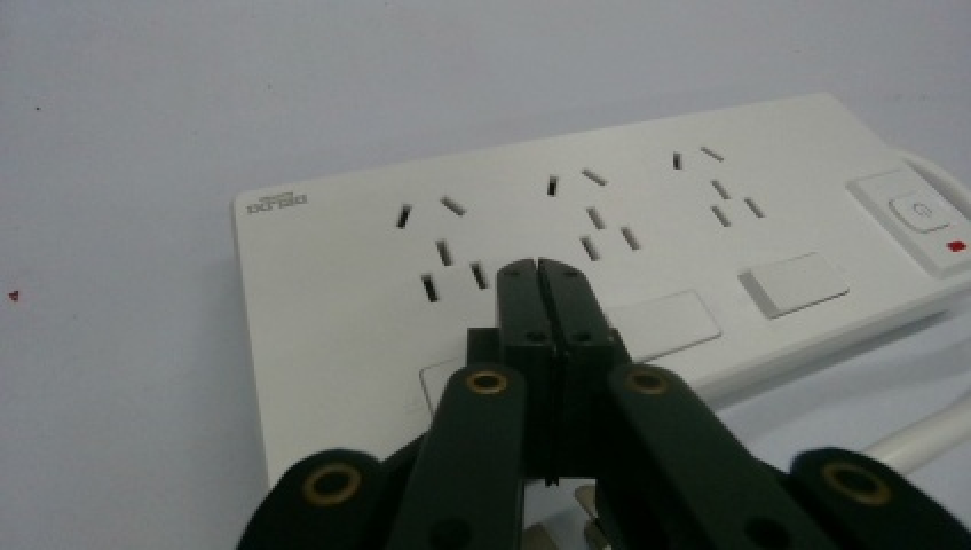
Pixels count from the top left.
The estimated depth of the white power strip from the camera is 5 in.
